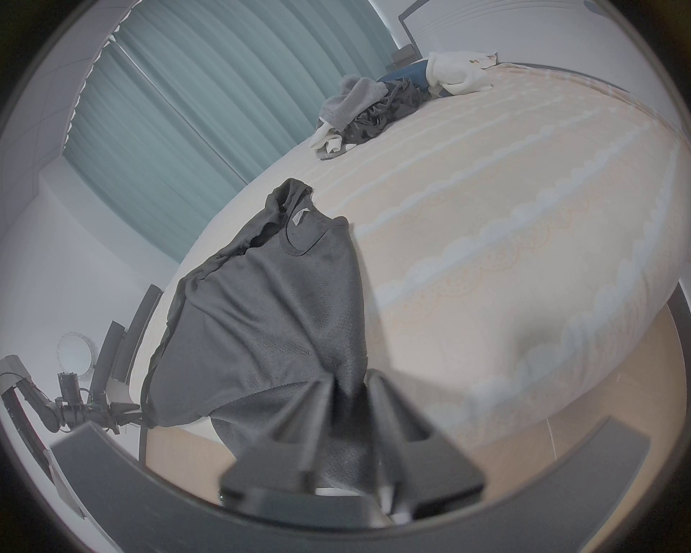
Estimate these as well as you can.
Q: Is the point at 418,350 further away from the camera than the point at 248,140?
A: No.
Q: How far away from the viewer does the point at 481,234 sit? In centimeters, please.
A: 10.5 centimetres.
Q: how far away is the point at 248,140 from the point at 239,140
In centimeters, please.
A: 8.2 centimetres.
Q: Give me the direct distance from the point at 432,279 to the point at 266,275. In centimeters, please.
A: 19.9 centimetres.
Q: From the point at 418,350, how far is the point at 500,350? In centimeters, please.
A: 4.2 centimetres.
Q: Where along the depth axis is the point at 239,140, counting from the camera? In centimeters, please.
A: 122.5 centimetres.
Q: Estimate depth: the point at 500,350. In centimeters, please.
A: 6.9 centimetres.
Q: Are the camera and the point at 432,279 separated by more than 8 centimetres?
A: Yes.
